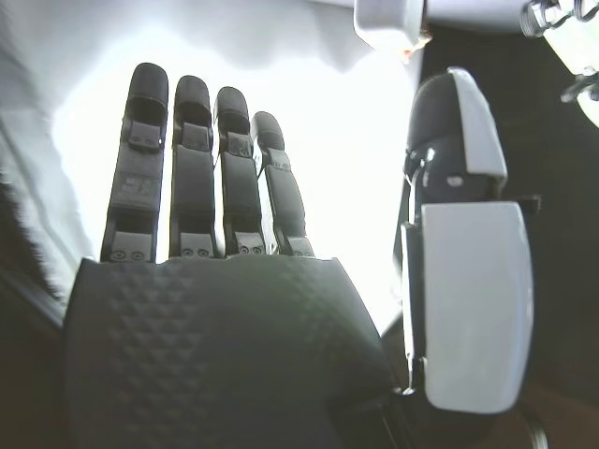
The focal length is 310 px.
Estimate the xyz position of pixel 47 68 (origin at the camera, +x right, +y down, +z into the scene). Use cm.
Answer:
(-30.3, -20.6, 34.6)

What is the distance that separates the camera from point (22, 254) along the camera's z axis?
1.407ft

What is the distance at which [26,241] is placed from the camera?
42.4 centimetres

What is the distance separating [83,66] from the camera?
0.367 metres

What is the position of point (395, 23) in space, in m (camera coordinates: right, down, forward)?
(0.061, -0.158, 0.217)

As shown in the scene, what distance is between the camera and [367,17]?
0.221 metres

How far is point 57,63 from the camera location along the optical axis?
1.149 feet

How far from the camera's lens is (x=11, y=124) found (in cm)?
34.9

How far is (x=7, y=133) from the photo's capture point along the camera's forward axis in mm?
350

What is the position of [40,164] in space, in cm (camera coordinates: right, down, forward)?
(-33.9, -10.4, 38.2)

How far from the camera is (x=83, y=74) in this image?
0.371 meters

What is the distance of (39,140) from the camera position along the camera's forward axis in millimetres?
371
